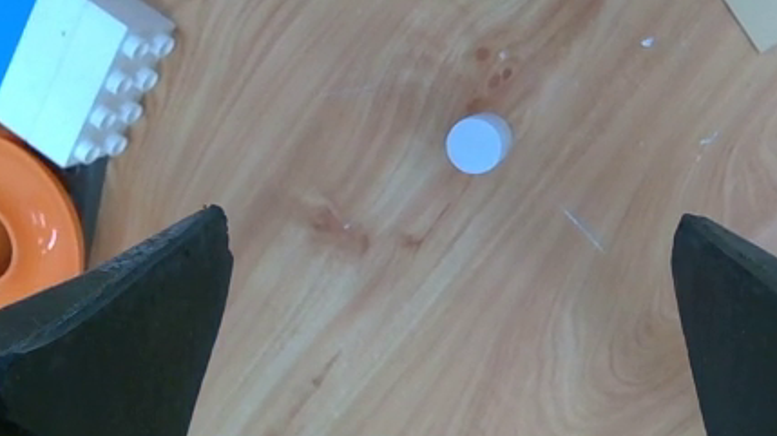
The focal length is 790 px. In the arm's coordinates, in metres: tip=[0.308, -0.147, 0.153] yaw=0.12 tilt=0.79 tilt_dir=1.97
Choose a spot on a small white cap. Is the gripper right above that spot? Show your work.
Small white cap: pixel (479, 143)
Spot straight below the gripper: (558, 134)
Error right in the image ≈ -0.024 m
Error up in the image ≈ -0.001 m
Image right, in the arm's axes = (cos(yaw), sin(yaw)) = (cos(0.12), sin(0.12)) = (0.993, 0.120)
Image up, in the arm's axes = (-sin(yaw), cos(yaw)) = (-0.120, 0.993)
Move = error right × image right + error up × image up = -0.024 × (0.993, 0.120) + (-0.001) × (-0.120, 0.993) = (-0.024, -0.004) m
Target = tip + move = (0.308, -0.147) + (-0.024, -0.004) = (0.284, -0.151) m
Distance to move = √((-0.024)² + (-0.004)²) = 0.024 m
Lined up (within 0.02 m)? 0.024 ≥ 0.02, so no
